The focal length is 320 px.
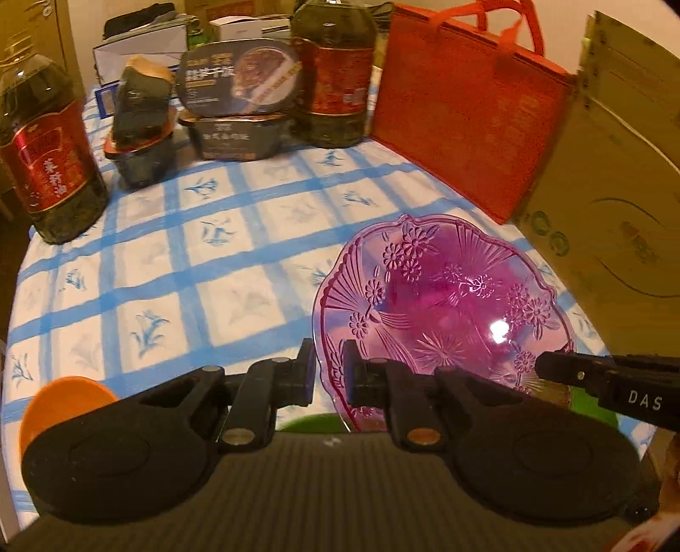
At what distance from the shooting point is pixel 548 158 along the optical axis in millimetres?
378

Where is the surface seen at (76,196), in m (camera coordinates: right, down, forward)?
(-0.389, -0.110, 0.359)

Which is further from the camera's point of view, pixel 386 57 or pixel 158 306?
pixel 386 57

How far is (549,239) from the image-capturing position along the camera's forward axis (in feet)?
1.396

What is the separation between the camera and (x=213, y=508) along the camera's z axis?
1.52 inches

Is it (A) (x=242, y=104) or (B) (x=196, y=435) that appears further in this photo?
(A) (x=242, y=104)

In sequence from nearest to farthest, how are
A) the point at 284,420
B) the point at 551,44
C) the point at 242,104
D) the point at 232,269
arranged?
1. the point at 284,420
2. the point at 232,269
3. the point at 242,104
4. the point at 551,44

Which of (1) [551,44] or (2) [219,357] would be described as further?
(1) [551,44]

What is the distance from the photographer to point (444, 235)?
0.217 m

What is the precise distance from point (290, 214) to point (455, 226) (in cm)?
27.5

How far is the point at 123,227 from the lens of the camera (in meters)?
0.405

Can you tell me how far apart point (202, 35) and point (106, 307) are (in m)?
0.993

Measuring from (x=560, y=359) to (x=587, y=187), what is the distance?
1.087ft

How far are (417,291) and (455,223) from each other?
57 mm

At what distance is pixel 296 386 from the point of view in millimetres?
95

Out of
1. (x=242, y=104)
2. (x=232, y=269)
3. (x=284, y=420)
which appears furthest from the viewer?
(x=242, y=104)

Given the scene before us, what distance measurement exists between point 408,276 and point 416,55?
419mm

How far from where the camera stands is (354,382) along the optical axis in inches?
3.84

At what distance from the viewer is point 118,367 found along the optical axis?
0.280m

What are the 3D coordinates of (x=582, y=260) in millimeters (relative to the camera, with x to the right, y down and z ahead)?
(378, -13, 368)

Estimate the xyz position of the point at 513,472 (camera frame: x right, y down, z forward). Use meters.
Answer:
(0.034, 0.038, 0.043)

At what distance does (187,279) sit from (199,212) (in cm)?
12.0

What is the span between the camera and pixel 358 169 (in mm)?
529
